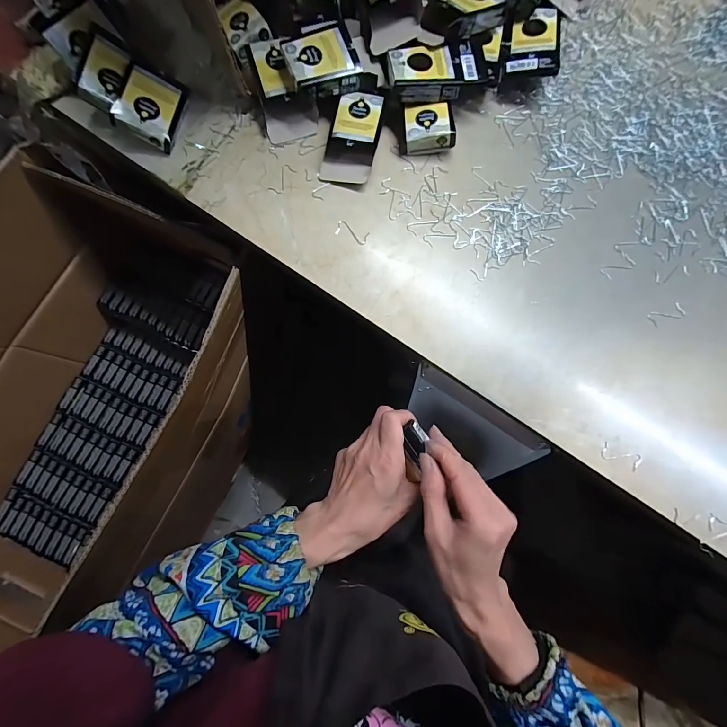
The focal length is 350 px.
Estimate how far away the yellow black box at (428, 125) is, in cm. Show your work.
Opposite edges: (402, 129), (456, 129)
Physical size: about 5.7 cm
Apparent size = 456 - 402 = 54 px
Distance from the camera = focal length * physical size / apparent size = 350 * 5.7 / 54 = 36.9 cm
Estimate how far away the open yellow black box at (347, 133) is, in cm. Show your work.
Opposite edges: (365, 92), (341, 183)
Physical size: about 10.1 cm
Apparent size = sqrt((365 - 341)^2 + (183 - 92)^2) = 94 px
Distance from the camera = focal length * physical size / apparent size = 350 * 10.1 / 94 = 37.6 cm
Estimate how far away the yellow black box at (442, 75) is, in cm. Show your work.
Opposite edges: (387, 80), (487, 69)
Physical size: about 10.4 cm
Apparent size = sqrt((487 - 387)^2 + (80 - 69)^2) = 101 px
Distance from the camera = focal length * physical size / apparent size = 350 * 10.4 / 101 = 36.0 cm
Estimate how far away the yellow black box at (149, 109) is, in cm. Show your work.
Opposite edges: (113, 101), (176, 133)
Physical size: about 7.3 cm
Apparent size = sqrt((176 - 113)^2 + (133 - 101)^2) = 71 px
Distance from the camera = focal length * physical size / apparent size = 350 * 7.3 / 71 = 36.0 cm
